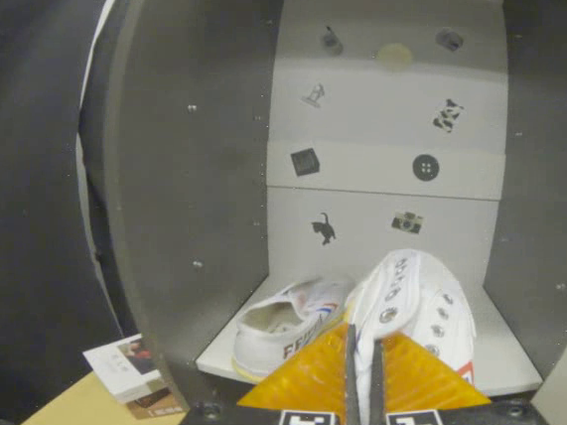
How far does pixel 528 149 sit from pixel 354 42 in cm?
30.0

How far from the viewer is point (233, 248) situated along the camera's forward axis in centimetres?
37.8

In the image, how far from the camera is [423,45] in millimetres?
368

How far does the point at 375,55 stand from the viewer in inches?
15.52

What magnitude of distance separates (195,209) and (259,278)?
0.221m

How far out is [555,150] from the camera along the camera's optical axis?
0.224m

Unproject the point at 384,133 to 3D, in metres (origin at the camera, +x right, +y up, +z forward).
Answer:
(0.138, 0.127, 0.417)

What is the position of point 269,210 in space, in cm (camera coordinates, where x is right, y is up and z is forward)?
(-2.2, 0.4, 49.2)

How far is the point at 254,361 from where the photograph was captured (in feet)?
0.814

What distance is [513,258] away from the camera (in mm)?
316

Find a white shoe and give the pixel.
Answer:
(419, 303)

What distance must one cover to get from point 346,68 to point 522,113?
0.259 meters

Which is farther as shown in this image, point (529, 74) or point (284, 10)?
point (284, 10)

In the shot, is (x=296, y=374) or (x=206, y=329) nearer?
(x=296, y=374)

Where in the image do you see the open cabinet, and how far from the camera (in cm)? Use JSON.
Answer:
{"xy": [189, 134], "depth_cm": 26.6}

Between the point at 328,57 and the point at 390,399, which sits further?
the point at 328,57

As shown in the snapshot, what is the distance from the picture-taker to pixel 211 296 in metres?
0.322

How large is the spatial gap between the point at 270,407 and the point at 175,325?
0.656ft

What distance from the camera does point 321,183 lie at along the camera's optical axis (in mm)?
460
